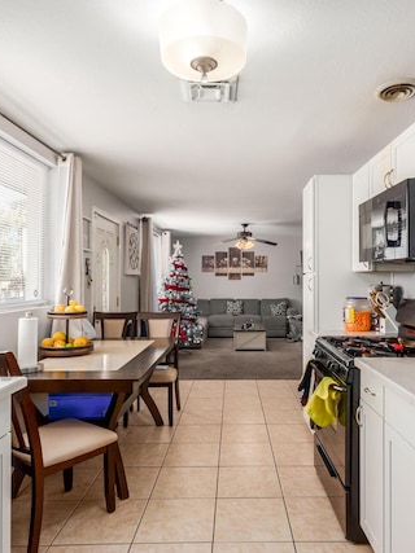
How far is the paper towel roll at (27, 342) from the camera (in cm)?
192.7
